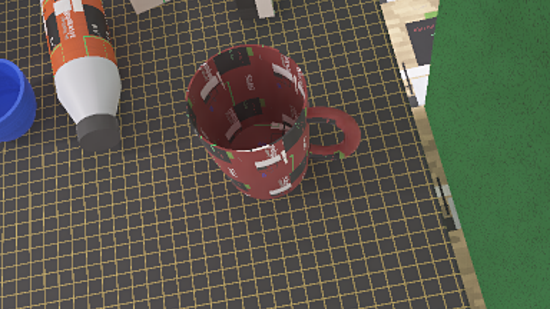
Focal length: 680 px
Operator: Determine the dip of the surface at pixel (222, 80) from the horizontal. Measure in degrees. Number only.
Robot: 87
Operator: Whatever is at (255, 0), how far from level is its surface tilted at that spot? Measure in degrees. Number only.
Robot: 90
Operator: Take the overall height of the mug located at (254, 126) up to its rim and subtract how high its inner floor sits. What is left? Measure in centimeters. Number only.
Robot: 8.9
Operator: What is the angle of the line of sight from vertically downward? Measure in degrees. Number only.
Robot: 25
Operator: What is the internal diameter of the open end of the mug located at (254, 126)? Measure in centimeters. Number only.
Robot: 7.0
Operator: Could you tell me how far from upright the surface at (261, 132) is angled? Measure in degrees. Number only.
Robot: 89
